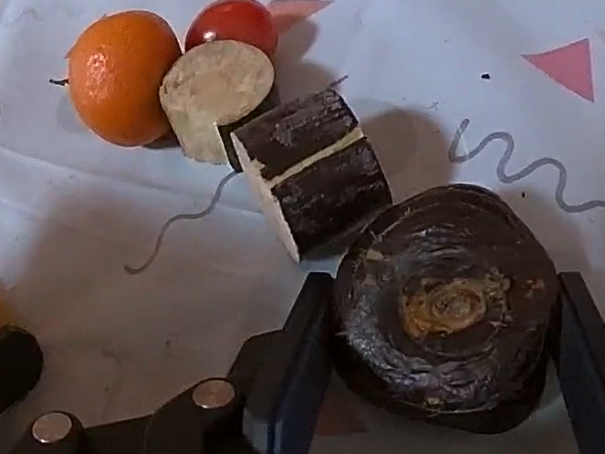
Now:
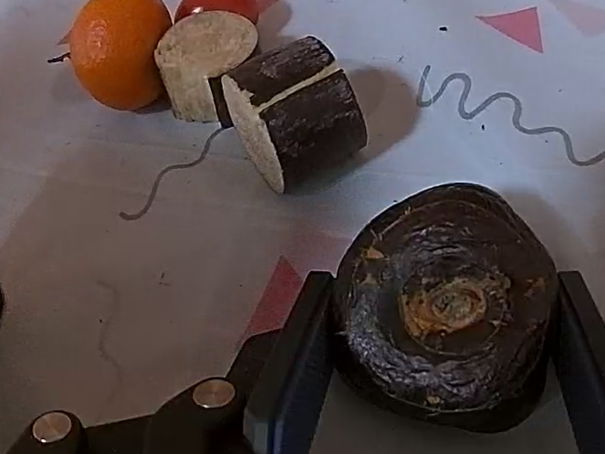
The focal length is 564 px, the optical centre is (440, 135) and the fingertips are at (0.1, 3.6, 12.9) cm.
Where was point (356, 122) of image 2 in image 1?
[380, 193]
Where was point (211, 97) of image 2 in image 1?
[221, 144]
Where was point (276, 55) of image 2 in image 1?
[291, 114]
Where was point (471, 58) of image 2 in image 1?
[514, 109]
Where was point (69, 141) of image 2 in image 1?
[72, 175]
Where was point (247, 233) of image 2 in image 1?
[259, 303]
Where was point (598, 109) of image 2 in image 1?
out of view
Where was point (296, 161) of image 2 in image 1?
[312, 237]
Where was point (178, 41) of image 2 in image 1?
[186, 77]
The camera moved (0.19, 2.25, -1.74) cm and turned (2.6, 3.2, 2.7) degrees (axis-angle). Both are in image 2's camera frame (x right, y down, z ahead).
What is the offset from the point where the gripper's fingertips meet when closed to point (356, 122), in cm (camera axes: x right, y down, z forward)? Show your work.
Match in image 1: (380, 193)
Lens distortion: small
Without the rotation = (380, 193) rotated by (-2.6, -3.2, -2.7) degrees = (351, 223)
Disparity in y = 223 - 122 = 101 px
Pixels from centre = 223 - 135 = 88 px
Depth = (focal length · move down - pixels from centre · move ahead) / disparity = (564 · 2.25 - 88 · (-1.74)) / 101 = (1269 - (-153.12)) / 101 = 1422.12 / 101 = 14.1 cm
Right of the camera = (x - centre x) · depth / focal length = (356 - 440) · 14.1 / 564 = -2.1 cm
Down from the camera = (y - centre y) · depth / focal length = (122 - 135) · 14.1 / 564 = -0.3 cm
From the fingertips = (right, down, depth) - fingertips = (-2.1, -0.3, 14.1) - (0.1, 3.6, 12.9) = (-2.2, -3.9, 1.2) cm
Between the fingers? no
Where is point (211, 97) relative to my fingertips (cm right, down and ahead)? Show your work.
Match in image 1: (221, 144)
Lens distortion: noticeable, but triangulation still works here
Without the rotation = (221, 144) rotated by (-2.6, -3.2, -2.7) degrees = (185, 181)
Disparity in y = 181 - 97 = 84 px
Pixels from centre = 181 - 135 = 46 px
Depth = (focal length · move down - pixels from centre · move ahead) / disparity = (564 · 2.25 - 46 · (-1.74)) / 84 = (1269 - (-80.04)) / 84 = 1349.04 / 84 = 16.1 cm
Right of the camera ≈ -7.0 cm
Down from the camera ≈ -1.2 cm
From the fingertips = (right, down, depth) - fingertips = (-7.0, -1.2, 16.1) - (0.1, 3.6, 12.9) = (-7.1, -4.8, 3.2) cm
Between the fingers? no
